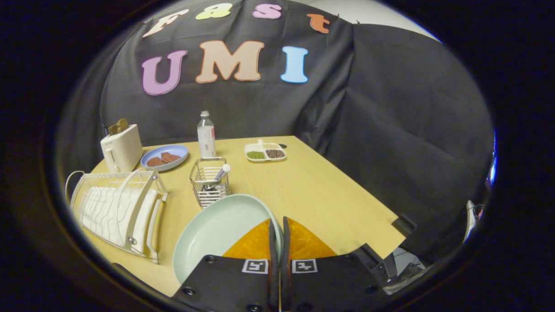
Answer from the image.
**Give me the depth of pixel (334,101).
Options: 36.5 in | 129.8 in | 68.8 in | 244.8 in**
36.5 in

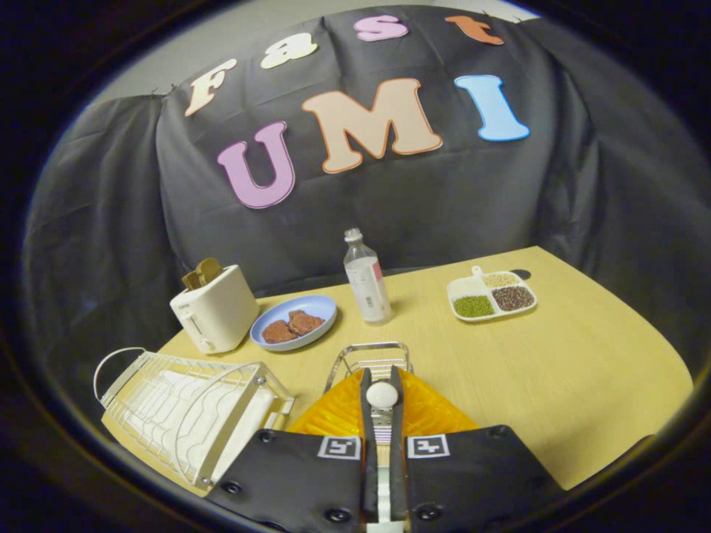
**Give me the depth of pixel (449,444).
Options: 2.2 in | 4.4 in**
2.2 in

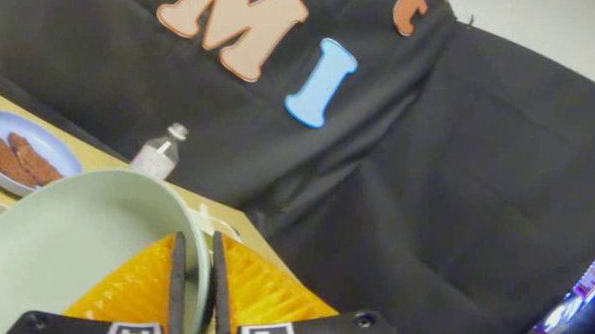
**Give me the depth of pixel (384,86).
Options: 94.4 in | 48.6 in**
48.6 in

